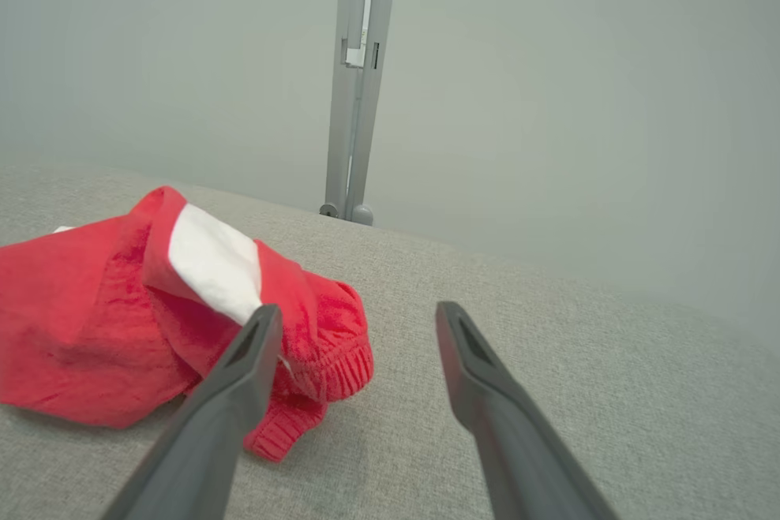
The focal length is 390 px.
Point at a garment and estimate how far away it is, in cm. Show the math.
Pixel: (93, 314)
Opposite edges: (121, 427), (169, 188)
Size in the image = sqrt((169 - 121)^2 + (427 - 188)^2) = 244 px
True size: about 11.2 cm
Distance = focal length * true size / size in the image = 390 * 11.2 / 244 = 17.9 cm
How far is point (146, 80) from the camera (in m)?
0.689
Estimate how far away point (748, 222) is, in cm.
55.0
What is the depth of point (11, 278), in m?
0.199
